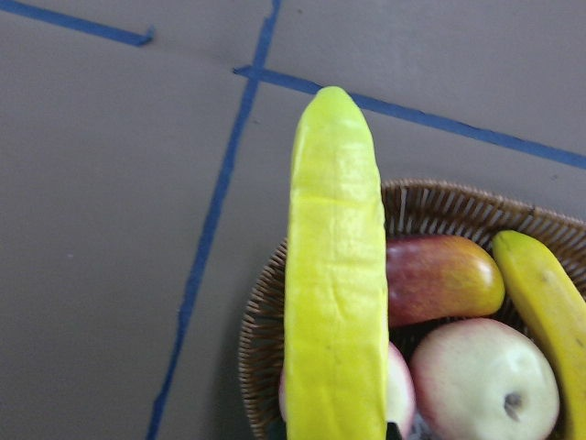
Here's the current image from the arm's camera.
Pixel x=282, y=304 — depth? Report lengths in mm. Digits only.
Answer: 291
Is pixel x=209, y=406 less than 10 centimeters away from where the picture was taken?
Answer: No
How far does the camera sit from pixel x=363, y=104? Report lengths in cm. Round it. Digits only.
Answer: 33
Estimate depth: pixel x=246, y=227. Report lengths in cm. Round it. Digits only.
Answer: 32
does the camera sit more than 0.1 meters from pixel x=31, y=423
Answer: Yes
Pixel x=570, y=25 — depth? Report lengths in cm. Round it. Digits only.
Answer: 34
